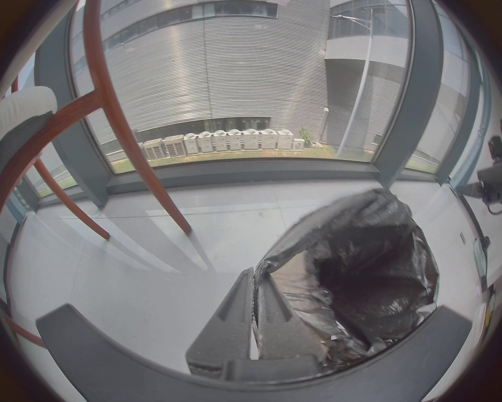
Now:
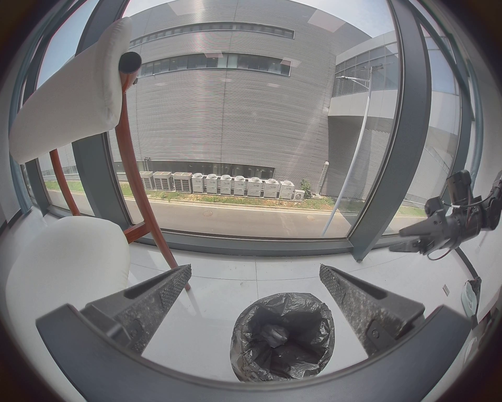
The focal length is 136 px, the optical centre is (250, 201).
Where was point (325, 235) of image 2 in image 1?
[349, 156]
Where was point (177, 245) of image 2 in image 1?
[172, 181]
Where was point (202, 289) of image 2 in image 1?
[209, 229]
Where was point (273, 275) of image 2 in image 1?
[299, 200]
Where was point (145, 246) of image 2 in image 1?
[133, 195]
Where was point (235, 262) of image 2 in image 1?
[247, 190]
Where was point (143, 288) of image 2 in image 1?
on the gripper
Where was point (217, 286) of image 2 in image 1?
[229, 221]
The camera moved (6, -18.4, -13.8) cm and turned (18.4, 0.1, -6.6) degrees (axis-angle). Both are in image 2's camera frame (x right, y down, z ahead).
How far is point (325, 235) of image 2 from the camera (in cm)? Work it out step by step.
Match in image 1: (349, 156)
Lens distortion: too large to triangulate
Depth by eye: about 76.2 cm
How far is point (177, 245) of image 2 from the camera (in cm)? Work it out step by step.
Match in image 1: (172, 181)
Lens distortion: too large to triangulate
Depth by eye: about 63.4 cm
